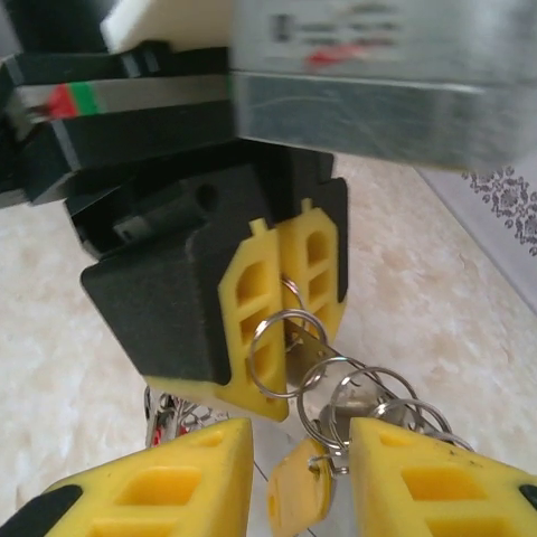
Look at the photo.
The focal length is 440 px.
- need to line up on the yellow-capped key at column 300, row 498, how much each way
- Left: 0 millimeters and down: 37 millimeters.
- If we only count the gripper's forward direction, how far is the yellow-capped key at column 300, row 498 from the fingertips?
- 14 millimeters.
